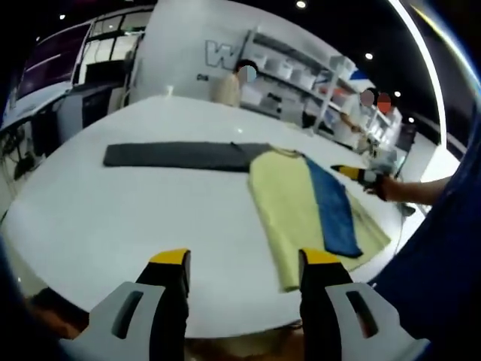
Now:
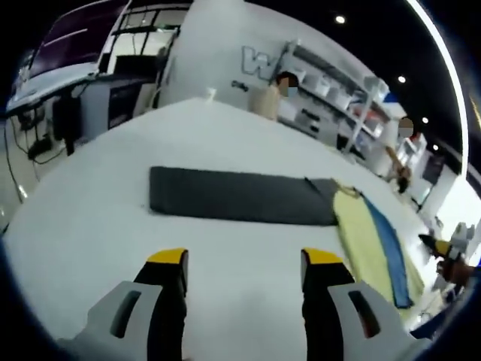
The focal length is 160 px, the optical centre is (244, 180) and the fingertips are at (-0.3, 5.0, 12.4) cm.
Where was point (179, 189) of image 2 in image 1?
[125, 154]
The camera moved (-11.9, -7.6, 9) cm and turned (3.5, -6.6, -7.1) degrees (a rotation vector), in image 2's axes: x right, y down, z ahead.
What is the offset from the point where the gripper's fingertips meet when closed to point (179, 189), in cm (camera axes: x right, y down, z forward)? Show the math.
In image 1: (125, 154)
Lens distortion: too large to triangulate
Depth ≈ 19.9 cm
Right of the camera ≈ -8.5 cm
Down from the camera ≈ 1.1 cm
Offset = (right, down, depth) - fingertips = (-8.5, 1.1, 19.9) - (-0.3, 5.0, 12.4) = (-8.2, -3.9, 7.5) cm
Between the fingers? no
